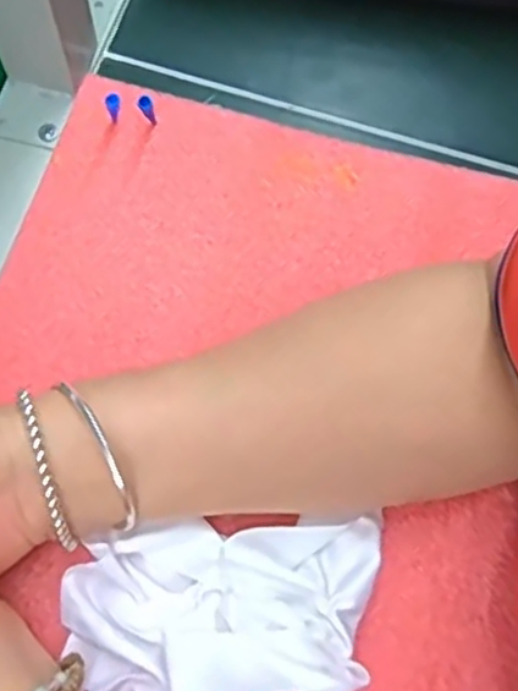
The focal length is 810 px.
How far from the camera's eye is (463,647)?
1.121 ft

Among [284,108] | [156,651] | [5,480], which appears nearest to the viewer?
[5,480]

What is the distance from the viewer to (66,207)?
15.07 inches

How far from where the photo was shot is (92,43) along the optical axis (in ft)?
1.363

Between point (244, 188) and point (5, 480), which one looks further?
point (244, 188)

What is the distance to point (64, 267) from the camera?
37.4 cm

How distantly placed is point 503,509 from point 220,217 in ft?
0.593

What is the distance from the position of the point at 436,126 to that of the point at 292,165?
8.4 cm

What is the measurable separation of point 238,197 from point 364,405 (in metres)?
0.138

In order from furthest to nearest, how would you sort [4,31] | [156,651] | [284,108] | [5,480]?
[284,108] → [4,31] → [156,651] → [5,480]

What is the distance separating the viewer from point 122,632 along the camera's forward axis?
0.329 metres

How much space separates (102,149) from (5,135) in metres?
0.053

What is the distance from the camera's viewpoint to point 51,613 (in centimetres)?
33.7

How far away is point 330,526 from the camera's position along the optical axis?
0.341 m

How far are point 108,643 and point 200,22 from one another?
30.4 centimetres

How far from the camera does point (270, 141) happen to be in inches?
15.70

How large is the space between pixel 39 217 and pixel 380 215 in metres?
0.165

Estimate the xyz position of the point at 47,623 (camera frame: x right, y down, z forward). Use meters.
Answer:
(-0.085, 0.109, 0.335)

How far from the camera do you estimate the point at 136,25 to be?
1.362ft

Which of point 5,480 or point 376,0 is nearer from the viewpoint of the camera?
point 5,480

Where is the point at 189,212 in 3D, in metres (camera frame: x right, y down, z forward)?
(-0.034, -0.065, 0.386)

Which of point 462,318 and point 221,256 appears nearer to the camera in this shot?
point 462,318

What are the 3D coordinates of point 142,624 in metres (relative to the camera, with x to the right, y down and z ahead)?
(-0.046, 0.107, 0.329)
